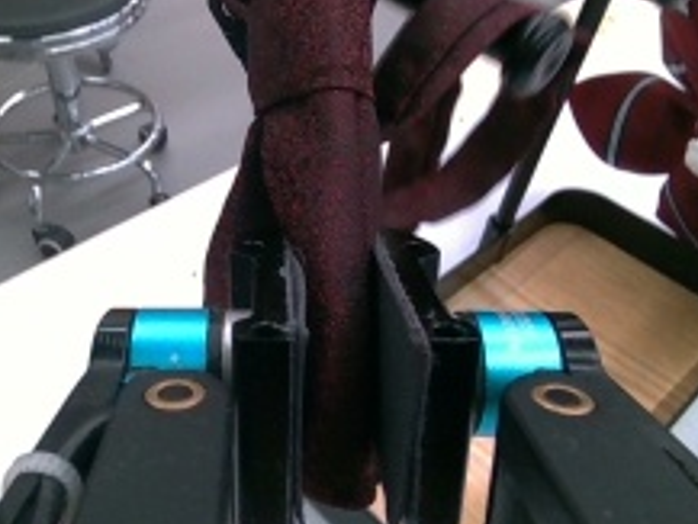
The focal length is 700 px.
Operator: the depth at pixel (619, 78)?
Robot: 33.3 centimeters
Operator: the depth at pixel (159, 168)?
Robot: 139.4 centimeters
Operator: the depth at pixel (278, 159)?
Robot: 8.4 centimeters
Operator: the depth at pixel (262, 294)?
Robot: 8.3 centimeters
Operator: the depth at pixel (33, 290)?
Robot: 32.7 centimeters
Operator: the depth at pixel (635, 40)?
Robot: 54.0 centimeters
